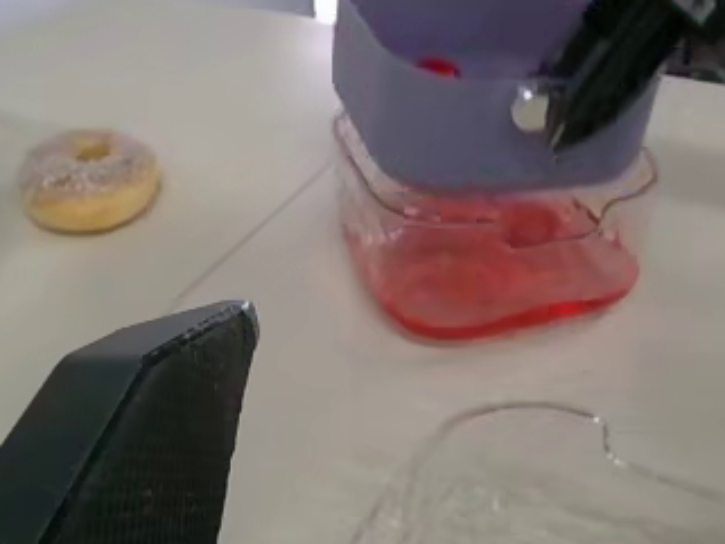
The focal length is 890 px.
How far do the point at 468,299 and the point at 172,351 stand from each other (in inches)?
13.75

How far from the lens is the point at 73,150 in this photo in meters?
0.541

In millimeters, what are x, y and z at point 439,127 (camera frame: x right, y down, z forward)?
(33, -61, 376)

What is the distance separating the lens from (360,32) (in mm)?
385

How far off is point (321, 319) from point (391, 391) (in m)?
0.068

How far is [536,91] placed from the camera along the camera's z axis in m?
0.358

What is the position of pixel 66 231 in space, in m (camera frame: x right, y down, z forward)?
(-0.165, -0.023, 0.526)

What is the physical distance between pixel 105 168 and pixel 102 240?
0.141ft

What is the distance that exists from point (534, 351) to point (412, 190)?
0.097 m

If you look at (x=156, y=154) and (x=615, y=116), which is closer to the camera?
(x=615, y=116)

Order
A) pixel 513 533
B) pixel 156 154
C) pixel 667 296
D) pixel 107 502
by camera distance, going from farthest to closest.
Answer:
pixel 156 154, pixel 667 296, pixel 513 533, pixel 107 502

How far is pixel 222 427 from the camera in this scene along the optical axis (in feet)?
0.300

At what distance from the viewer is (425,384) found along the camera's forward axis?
40.5 cm

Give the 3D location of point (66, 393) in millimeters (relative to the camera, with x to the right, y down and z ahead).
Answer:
(-23, 10, 74)

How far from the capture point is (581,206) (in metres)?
0.415

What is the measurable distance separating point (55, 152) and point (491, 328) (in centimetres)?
27.9

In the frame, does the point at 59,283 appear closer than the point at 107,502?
No

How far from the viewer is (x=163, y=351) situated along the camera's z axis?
8.1cm

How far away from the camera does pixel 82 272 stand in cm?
49.9

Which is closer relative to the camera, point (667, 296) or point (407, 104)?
point (407, 104)

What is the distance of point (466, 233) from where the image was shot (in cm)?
40.7

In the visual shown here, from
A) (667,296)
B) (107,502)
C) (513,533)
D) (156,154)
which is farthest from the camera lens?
(156,154)

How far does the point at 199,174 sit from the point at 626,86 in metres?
0.315
